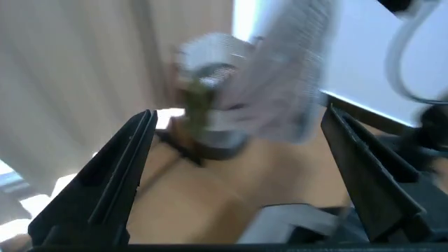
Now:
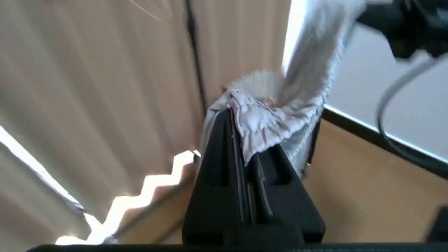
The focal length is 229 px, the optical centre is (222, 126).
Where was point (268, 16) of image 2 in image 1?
out of view
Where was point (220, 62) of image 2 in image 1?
[168, 24]
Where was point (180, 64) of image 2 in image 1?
[124, 23]
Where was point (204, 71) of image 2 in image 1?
[152, 32]
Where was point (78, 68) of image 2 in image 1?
out of view
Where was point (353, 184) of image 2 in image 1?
[305, 140]
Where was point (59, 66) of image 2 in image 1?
out of view
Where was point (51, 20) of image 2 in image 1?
out of view
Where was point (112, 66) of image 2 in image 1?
[37, 15]
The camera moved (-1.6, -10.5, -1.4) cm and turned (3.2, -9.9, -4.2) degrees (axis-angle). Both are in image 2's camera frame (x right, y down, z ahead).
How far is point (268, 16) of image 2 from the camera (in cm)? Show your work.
Same point in image 1: out of view, so can't triangulate
Depth by eye ≈ 115.6 cm
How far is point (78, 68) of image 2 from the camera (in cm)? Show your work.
Same point in image 1: out of view, so can't triangulate
Depth by eye ≈ 67.4 cm
